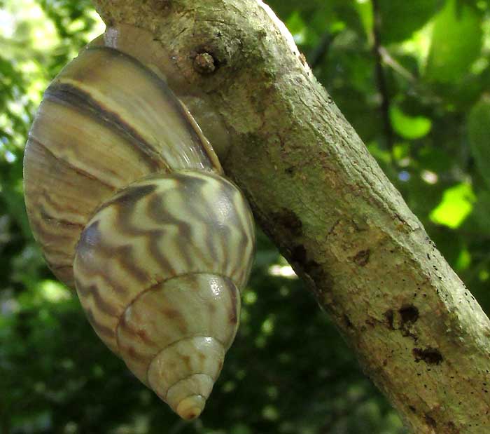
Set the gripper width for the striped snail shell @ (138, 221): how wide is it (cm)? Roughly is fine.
It's about 3 centimeters across.
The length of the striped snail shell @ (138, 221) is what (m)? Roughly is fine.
Around 0.05 meters long.
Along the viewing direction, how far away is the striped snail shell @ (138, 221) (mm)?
154 millimeters from the camera.
